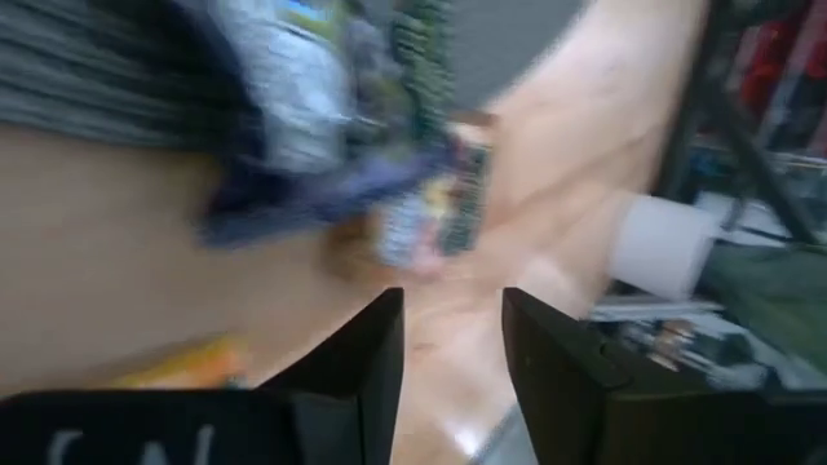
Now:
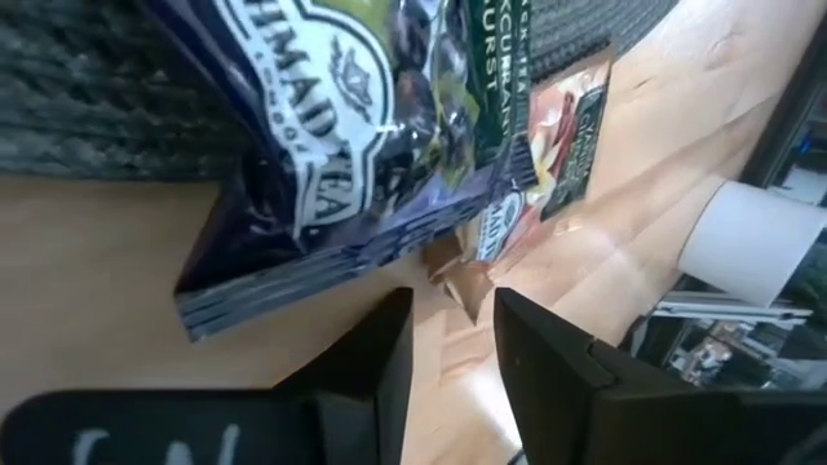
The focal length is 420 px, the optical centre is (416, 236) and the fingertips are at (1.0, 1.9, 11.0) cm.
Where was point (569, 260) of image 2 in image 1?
[490, 268]
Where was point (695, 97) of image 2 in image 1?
[593, 118]
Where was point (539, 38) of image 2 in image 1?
[455, 63]
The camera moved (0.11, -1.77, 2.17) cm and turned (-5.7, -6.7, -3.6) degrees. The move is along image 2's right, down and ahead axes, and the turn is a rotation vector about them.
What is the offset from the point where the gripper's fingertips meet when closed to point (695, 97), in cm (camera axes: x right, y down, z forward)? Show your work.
Match in image 1: (593, 118)
Lens distortion: small, but the shift is too small to rely on once the turn is undone
Depth ~ 20.1 cm
Right of the camera ~ 13.5 cm
Down from the camera ~ -6.7 cm
From the fingertips = (right, down, depth) - fingertips = (13.5, -6.7, 20.1) - (1.0, 1.9, 11.0) = (12.5, -8.6, 9.1) cm
Between the fingers? no
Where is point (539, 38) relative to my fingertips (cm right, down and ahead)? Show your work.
Match in image 1: (455, 63)
Lens distortion: small
With the camera's turn undone = (455, 63) rotated by (5.7, 6.7, 3.6) degrees = (521, 12)
Shift in y = 12 - 38 = -26 px
Pixels from centre = 12 - 236 = -224 px
Depth = (focal length * move down - pixels from centre * move ahead) / shift = (420 * (-1.77) - (-224) * 2.17) / (-26) = (-743.4 - (-486.08)) / (-26) = -257.32 / (-26) = 9.9 cm
Right of the camera = (x - centre x) * depth / focal length = (539 - 416) * 9.9 / 420 = 2.9 cm
Down from the camera = (y - centre y) * depth / focal length = (38 - 236) * 9.9 / 420 = -4.7 cm
From the fingertips = (right, down, depth) - fingertips = (2.9, -4.7, 9.9) - (1.0, 1.9, 11.0) = (1.9, -6.6, -1.1) cm
Between the fingers? no
